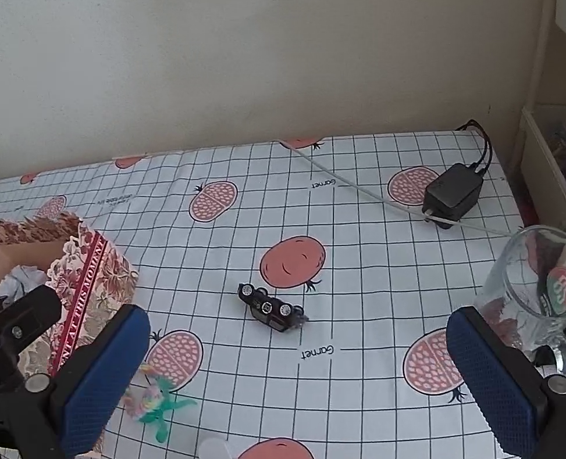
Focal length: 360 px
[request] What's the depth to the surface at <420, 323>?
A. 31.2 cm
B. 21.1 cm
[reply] A
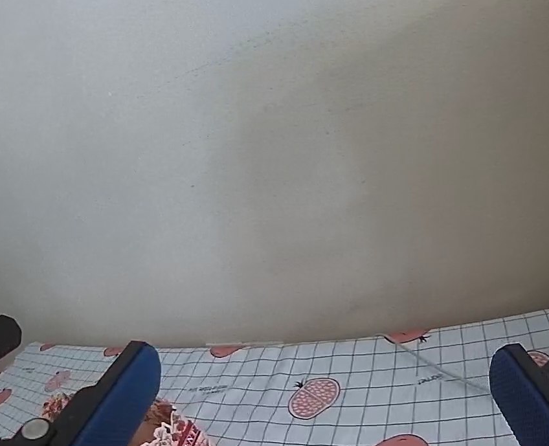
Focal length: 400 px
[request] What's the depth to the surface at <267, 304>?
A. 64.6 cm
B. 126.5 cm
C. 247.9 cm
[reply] A
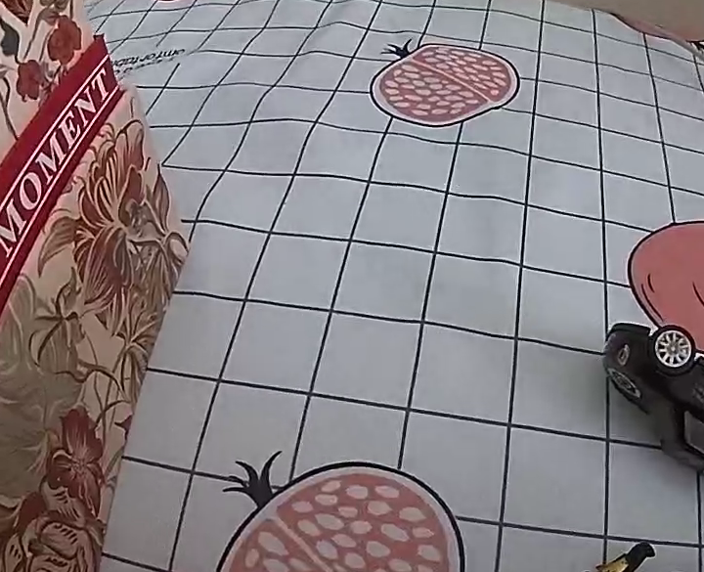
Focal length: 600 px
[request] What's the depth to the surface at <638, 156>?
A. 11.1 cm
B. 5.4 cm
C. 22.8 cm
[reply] C
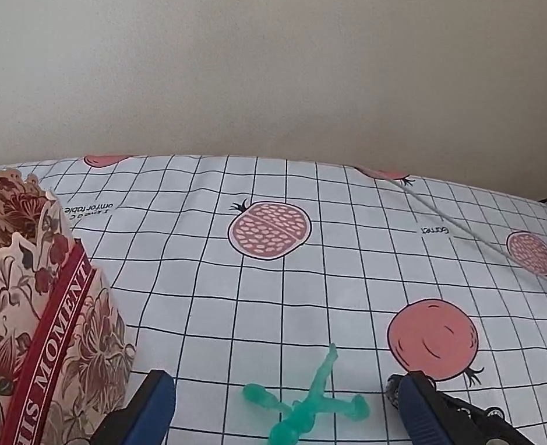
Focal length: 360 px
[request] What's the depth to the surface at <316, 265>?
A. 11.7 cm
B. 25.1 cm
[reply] B
